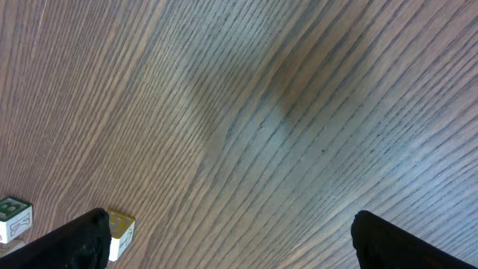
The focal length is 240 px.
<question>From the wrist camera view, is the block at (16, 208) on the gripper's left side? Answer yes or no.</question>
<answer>Yes.</answer>
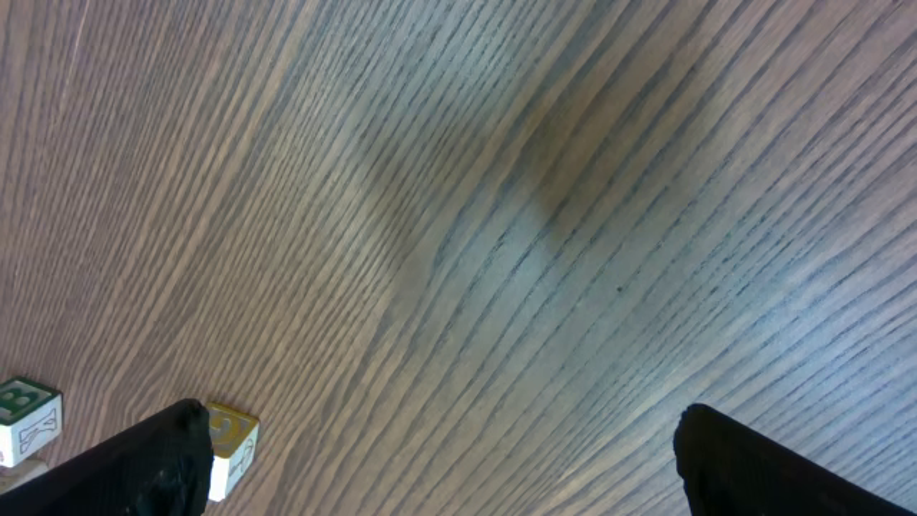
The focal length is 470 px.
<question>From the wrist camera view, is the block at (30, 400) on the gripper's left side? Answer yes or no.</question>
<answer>Yes.</answer>
